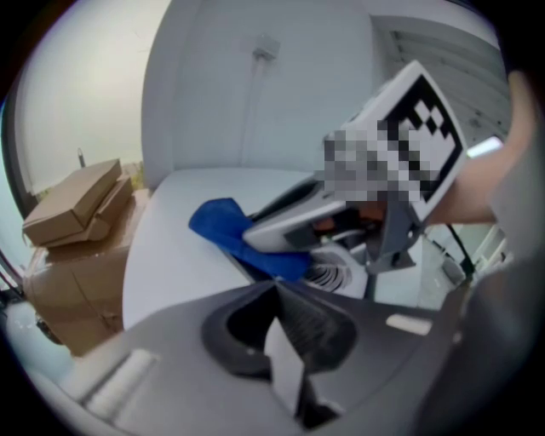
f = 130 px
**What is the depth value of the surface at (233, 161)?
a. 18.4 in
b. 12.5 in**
a

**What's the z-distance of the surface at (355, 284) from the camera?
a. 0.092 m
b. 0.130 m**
b

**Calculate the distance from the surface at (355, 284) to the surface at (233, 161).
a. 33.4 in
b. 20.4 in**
b

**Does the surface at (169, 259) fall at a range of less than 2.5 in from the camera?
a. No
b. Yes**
a

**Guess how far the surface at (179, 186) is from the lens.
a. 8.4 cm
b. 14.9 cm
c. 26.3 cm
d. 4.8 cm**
c

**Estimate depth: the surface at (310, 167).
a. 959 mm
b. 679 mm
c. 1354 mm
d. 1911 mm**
b

